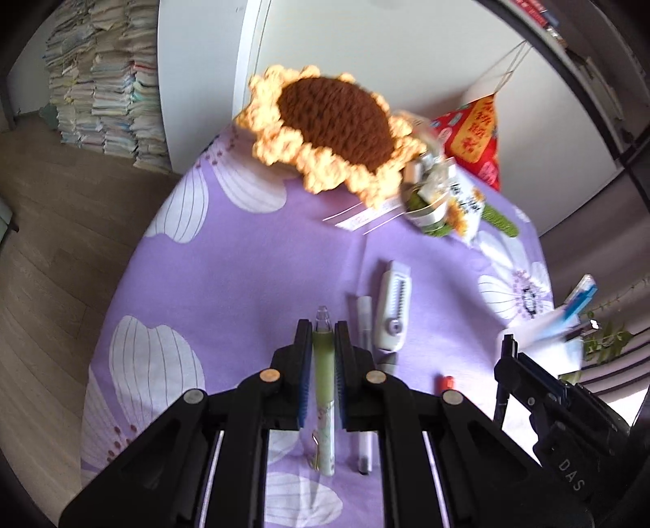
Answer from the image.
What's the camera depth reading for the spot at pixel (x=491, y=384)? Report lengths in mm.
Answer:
208
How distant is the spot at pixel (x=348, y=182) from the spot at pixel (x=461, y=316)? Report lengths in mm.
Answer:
177
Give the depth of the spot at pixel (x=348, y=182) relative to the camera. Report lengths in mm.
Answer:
202
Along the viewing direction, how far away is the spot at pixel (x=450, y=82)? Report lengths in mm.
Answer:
376
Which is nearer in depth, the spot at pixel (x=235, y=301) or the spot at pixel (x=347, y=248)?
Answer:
spot at pixel (x=235, y=301)
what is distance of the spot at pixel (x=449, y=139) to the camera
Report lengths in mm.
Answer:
389
